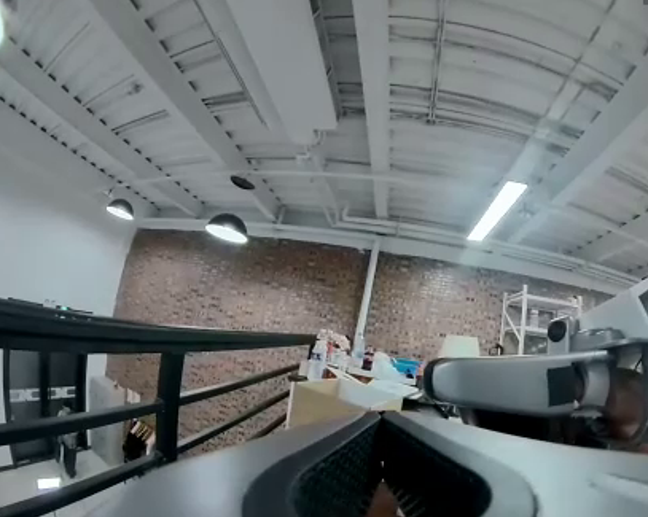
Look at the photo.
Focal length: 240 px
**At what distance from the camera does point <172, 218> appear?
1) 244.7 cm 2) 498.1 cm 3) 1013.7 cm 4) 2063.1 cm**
2

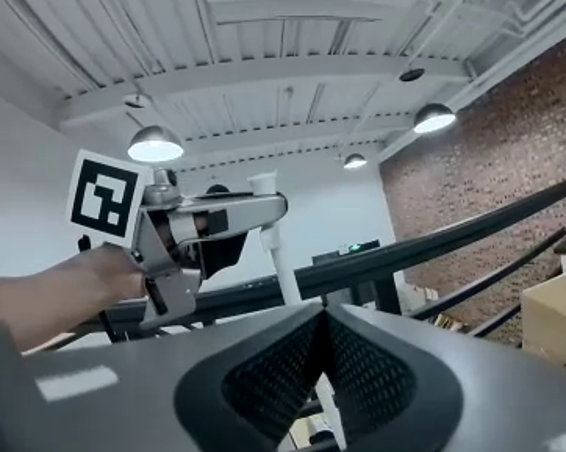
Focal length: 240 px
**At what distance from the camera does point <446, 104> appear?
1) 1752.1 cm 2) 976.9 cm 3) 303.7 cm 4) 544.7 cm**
3

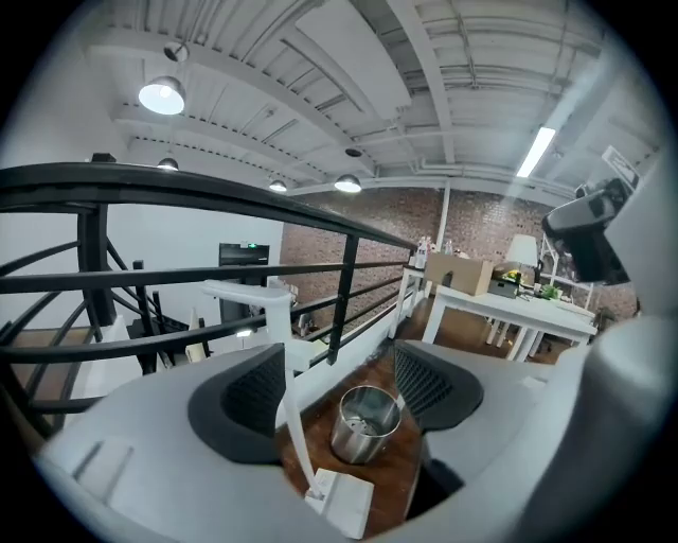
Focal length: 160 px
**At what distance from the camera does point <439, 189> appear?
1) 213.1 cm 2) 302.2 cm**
2

